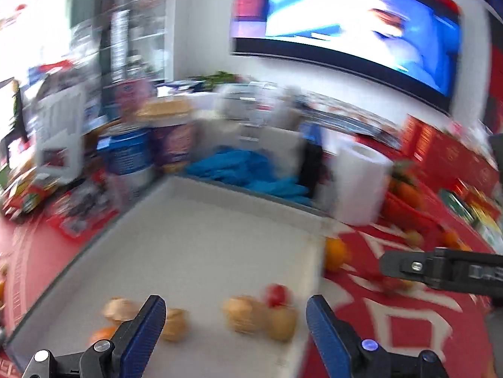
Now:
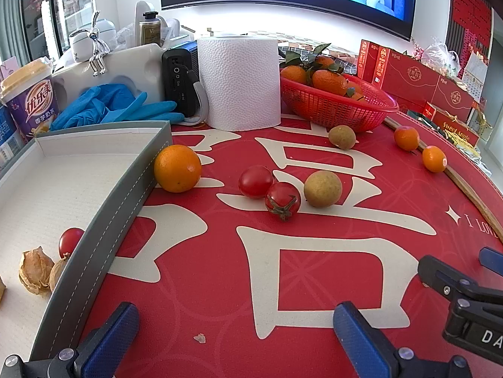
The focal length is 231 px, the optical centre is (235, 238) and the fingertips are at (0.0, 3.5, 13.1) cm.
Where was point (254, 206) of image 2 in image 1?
[372, 287]
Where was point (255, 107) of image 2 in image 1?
[366, 210]
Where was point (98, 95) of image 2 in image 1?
[245, 160]
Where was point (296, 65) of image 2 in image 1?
[390, 175]
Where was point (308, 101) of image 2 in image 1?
[393, 207]
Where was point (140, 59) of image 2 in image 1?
[288, 143]
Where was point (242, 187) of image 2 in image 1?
[367, 274]
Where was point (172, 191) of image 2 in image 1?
[330, 270]
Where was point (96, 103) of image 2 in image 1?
[241, 166]
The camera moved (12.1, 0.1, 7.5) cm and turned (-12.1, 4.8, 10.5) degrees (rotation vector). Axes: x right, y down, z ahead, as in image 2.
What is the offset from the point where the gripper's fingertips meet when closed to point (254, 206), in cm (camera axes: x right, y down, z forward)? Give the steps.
Same point in image 1: (372, 287)
Lens distortion: too large to triangulate
Depth ≈ 15.7 cm
Right of the camera = (x - centre x) · depth / focal length = (254 - 235) · 15.7 / 231 = 1.3 cm
Down from the camera = (y - centre y) · depth / focal length = (206 - 238) · 15.7 / 231 = -2.2 cm
Offset = (right, down, depth) - fingertips = (1.3, -2.2, 15.7) - (0.0, 3.5, 13.1) = (1.3, -5.7, 2.6) cm
Would closing now pinch that exact spot? no
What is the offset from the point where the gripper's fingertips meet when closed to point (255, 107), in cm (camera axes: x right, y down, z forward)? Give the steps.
Same point in image 1: (366, 210)
Lens distortion: too large to triangulate
Depth ≈ 20.1 cm
Right of the camera ≈ 2.0 cm
Down from the camera ≈ -13.0 cm
Offset = (right, down, depth) - fingertips = (2.0, -13.0, 20.1) - (0.0, 3.5, 13.1) = (2.0, -16.5, 7.0) cm
Would closing now pinch that exact spot? no
